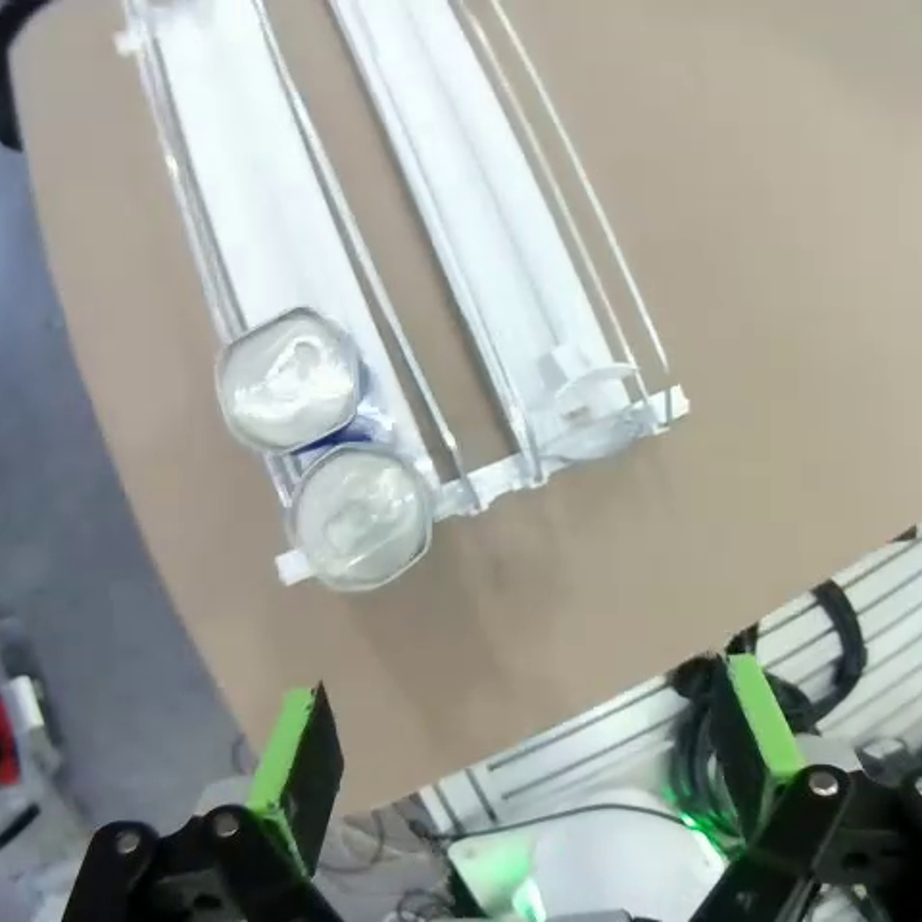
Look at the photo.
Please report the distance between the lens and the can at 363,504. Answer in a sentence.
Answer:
The picture puts the can at 363,504 at a depth of 9.5 inches.
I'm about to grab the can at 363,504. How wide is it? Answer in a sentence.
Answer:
To fit around the can at 363,504, the fingers should spread 2.0 inches.
